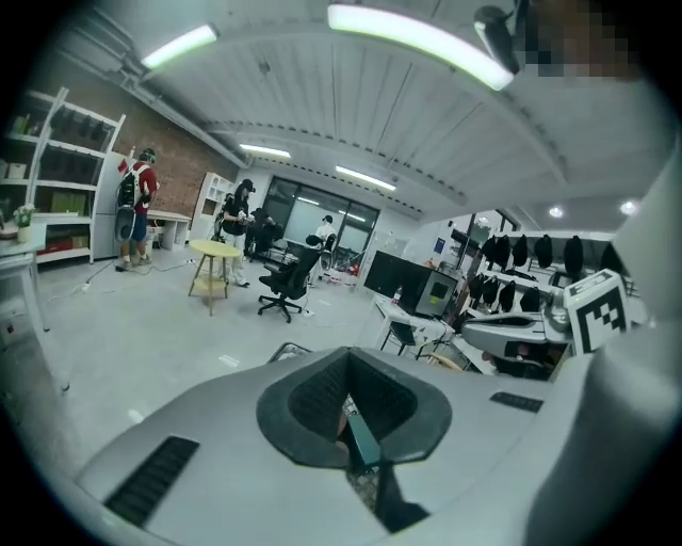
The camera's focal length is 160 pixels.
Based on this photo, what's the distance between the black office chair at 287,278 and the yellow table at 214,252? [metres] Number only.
0.85
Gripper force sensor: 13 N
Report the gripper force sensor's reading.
13 N
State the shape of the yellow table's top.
The yellow table's top is round.
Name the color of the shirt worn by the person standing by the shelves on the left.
Red
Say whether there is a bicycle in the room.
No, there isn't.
